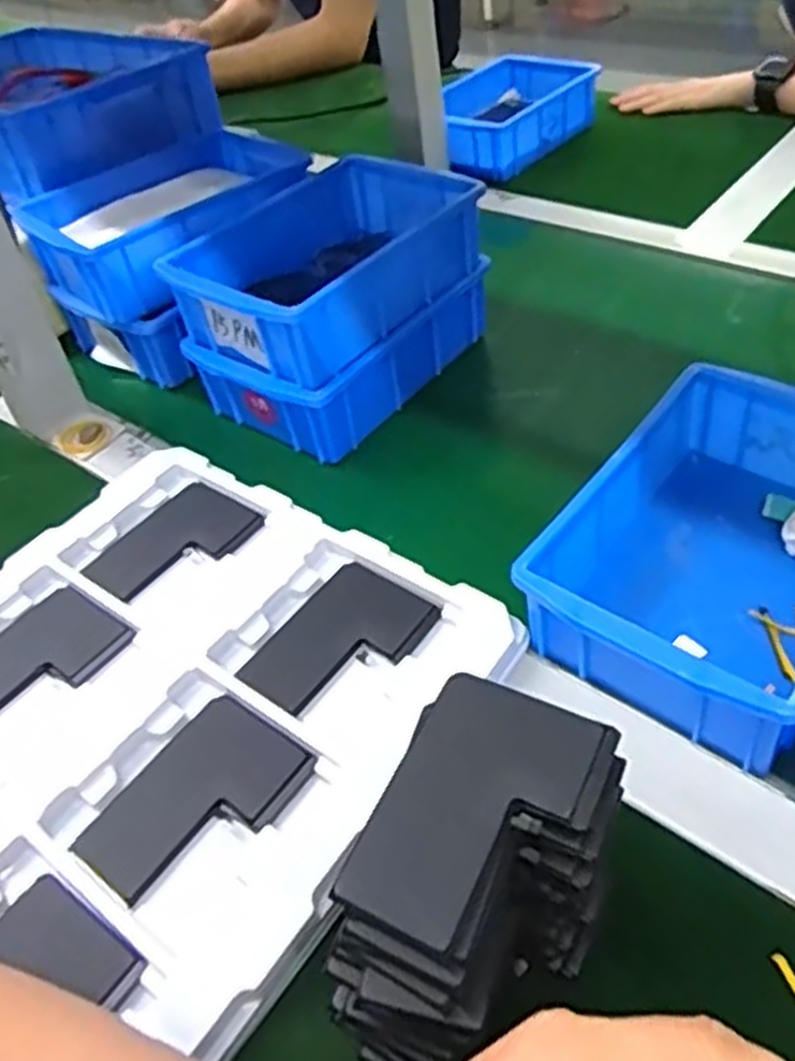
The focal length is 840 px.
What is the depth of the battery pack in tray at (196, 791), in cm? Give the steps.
Endpoints: (273, 724), (112, 890)
True span ≈ 10.3 cm
Apparent span = √((273 - 112)² + (890 - 724)²) = 231 px
Distance from the camera = focal length × true span / apparent span = 840 × 10.3 / 231 = 37.5 cm
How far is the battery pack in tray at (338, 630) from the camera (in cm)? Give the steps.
Endpoints: (279, 707), (401, 585)
True span ≈ 8.9 cm
Apparent span = √((401 - 279)² + (707 - 585)²) = 173 px
Distance from the camera = focal length × true span / apparent span = 840 × 8.9 / 173 = 43.2 cm
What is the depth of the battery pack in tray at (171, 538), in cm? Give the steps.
Endpoints: (106, 591), (236, 499)
True span ≈ 9.5 cm
Apparent span = √((236 - 106)² + (591 - 499)²) = 159 px
Distance from the camera = focal length × true span / apparent span = 840 × 9.5 / 159 = 50.2 cm
